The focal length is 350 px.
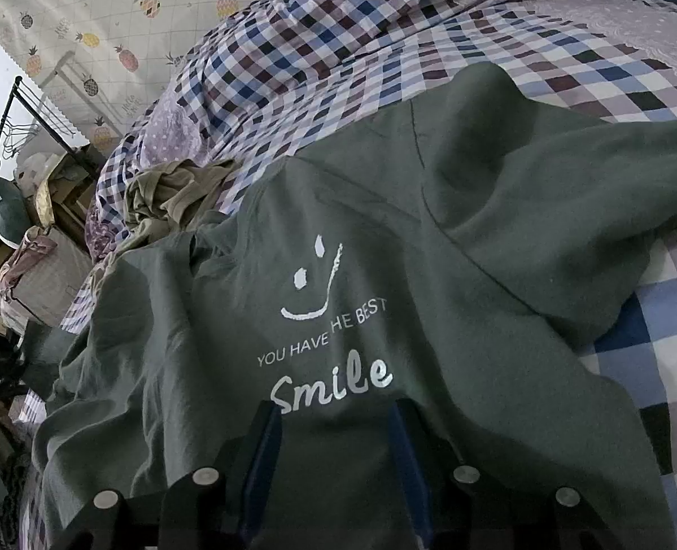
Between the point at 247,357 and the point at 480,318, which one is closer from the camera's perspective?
the point at 480,318

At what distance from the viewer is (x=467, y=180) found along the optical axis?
0.508 feet

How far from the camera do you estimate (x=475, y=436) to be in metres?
0.097

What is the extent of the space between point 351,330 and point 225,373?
74mm

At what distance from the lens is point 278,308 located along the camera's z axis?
7.40 inches

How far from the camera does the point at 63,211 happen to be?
1101mm

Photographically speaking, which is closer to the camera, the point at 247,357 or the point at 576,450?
the point at 576,450

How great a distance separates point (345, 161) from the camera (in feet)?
0.800

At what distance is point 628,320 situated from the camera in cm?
9.2

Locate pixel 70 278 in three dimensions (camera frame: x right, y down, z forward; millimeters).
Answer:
(-1066, -25, 1083)

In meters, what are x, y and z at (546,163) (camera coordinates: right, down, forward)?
(0.094, -0.054, 0.132)

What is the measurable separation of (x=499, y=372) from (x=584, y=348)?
36 mm

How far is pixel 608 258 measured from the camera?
9.3cm

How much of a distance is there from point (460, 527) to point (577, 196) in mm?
121

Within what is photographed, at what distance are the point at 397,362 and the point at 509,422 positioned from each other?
46 millimetres

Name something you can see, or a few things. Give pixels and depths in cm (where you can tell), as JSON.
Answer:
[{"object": "pineapple-print curtain", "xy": [117, 13]}, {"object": "black metal rack", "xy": [12, 96]}, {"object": "green T-shirt", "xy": [400, 245], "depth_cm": 16.8}]

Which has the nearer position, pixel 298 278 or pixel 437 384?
pixel 437 384

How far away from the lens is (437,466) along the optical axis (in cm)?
7.5
